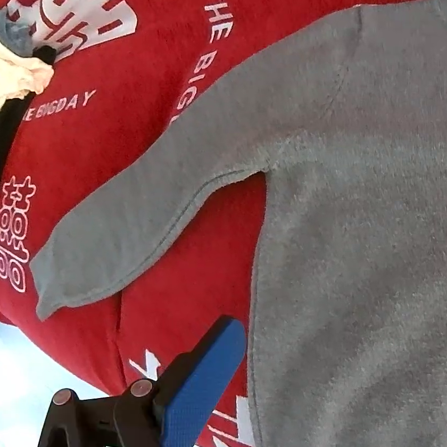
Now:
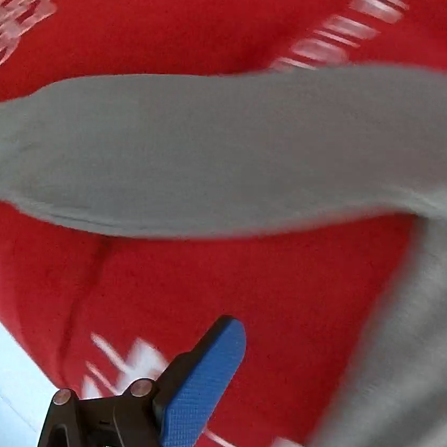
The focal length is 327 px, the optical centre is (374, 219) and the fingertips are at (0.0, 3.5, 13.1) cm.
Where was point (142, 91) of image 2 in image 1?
[99, 199]
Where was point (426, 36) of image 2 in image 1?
[251, 25]
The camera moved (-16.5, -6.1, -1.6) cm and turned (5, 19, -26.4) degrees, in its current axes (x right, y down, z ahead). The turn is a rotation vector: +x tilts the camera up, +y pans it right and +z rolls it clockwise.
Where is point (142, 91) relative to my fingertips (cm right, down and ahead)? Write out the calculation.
Same point in image 1: (99, 199)
Lens distortion: too large to triangulate
Depth ≈ 17.9 cm
Right of the camera ≈ -16.9 cm
Down from the camera ≈ -9.3 cm
From the fingertips = (right, down, depth) - fingertips = (-16.9, -9.3, 17.9) - (0.0, 3.5, 13.1) = (-16.9, -12.8, 4.8) cm
Is that point where the fingertips would close? no
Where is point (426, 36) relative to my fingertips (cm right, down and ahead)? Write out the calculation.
Same point in image 1: (251, 25)
Lens distortion: noticeable, but triangulation still works here
Without the rotation = (251, 25) rotated by (-5, -19, 26.4) degrees = (233, -25)
Shift in x = 233 - 426 = -193 px
Pixels from centre = 233 - 374 = -141 px
Depth = (focal length · move right - pixels from centre · move ahead) / shift = (327 · (-16.5) - (-141) · (-1.6)) / (-193) = (-5395.5 - 225.6) / (-193) = -5621.1 / (-193) = 29.1 cm
Right of the camera ≈ 5.3 cm
Down from the camera ≈ -18.4 cm
From the fingertips = (right, down, depth) - fingertips = (5.3, -18.4, 29.1) - (0.0, 3.5, 13.1) = (5.3, -21.9, 16.0) cm
Is that point where the fingertips would close? no
